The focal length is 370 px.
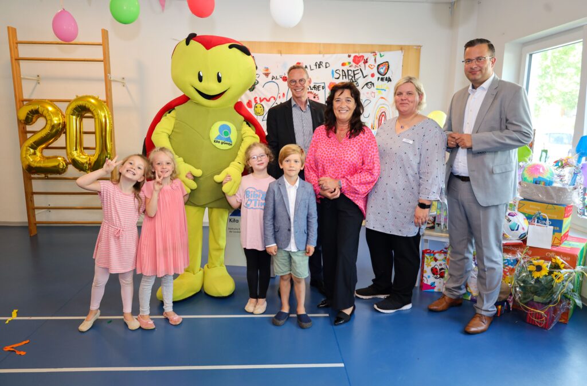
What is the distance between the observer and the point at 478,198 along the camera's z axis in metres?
2.20

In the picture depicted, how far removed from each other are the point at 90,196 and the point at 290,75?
3240 millimetres

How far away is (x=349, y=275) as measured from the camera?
7.61ft

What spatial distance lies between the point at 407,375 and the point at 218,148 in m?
1.81

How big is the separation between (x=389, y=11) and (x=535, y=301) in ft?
11.7

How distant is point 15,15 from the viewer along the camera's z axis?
4207mm

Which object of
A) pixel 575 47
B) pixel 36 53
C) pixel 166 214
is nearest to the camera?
pixel 166 214

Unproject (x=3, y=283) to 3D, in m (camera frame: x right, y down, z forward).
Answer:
(-2.28, 0.71, 2.90)

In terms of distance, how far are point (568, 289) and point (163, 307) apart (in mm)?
2614

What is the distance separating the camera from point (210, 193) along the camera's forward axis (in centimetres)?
262

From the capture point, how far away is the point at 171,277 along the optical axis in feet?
7.73

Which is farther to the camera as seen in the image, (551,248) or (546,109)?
(546,109)

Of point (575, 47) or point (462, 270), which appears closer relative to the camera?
point (462, 270)

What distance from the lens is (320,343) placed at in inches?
84.6

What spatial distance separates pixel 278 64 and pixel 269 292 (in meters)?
2.80

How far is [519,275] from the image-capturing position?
7.96 feet

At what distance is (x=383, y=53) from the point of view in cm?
445

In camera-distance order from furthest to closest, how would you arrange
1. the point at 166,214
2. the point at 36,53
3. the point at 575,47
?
the point at 36,53 → the point at 575,47 → the point at 166,214

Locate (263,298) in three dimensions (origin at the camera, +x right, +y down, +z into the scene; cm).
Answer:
(-20, 73, 254)

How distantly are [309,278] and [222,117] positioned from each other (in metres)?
1.52

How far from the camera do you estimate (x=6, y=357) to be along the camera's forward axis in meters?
1.99

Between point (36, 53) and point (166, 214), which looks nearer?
point (166, 214)

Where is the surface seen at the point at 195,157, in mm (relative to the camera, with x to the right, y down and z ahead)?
(-681, -248, 2566)
